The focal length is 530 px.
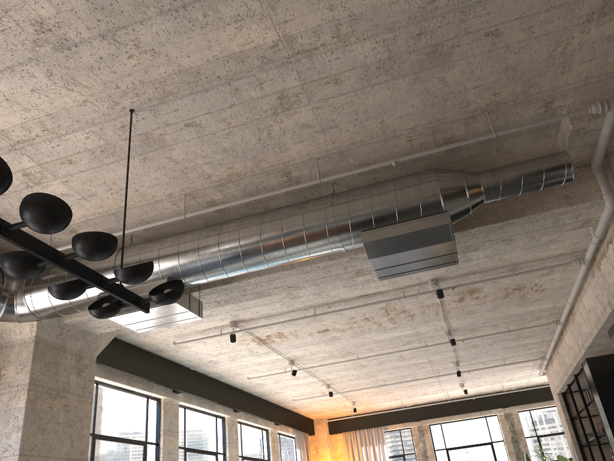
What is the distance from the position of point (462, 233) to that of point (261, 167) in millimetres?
1765

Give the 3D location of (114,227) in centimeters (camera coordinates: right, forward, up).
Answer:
(-170, 470, 3)

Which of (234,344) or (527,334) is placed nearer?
(234,344)

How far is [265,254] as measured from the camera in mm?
4198

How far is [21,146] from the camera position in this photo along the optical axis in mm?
3633

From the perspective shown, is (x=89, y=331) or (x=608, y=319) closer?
(x=89, y=331)

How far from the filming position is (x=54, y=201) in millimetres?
2085

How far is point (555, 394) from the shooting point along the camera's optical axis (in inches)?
433

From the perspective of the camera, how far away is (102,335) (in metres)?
5.87

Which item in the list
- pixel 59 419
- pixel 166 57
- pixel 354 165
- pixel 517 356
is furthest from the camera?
pixel 517 356

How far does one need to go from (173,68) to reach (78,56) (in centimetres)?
52

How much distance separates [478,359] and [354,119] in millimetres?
7763

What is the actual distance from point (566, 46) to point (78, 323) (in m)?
4.89

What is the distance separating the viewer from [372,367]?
32.3 feet

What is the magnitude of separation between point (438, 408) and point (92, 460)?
9.85 metres

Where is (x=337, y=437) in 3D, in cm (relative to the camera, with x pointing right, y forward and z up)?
(84, 1449, -563)

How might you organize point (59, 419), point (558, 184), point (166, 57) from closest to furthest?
point (166, 57), point (558, 184), point (59, 419)

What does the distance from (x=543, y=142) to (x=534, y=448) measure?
11362mm

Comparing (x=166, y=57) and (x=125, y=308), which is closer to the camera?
(x=166, y=57)

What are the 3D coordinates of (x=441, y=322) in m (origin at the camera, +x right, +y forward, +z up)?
(1.97, 7.78, -1.34)

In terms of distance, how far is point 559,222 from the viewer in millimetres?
4477

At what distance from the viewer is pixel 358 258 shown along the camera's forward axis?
4.69 meters

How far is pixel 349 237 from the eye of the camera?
4.06 meters
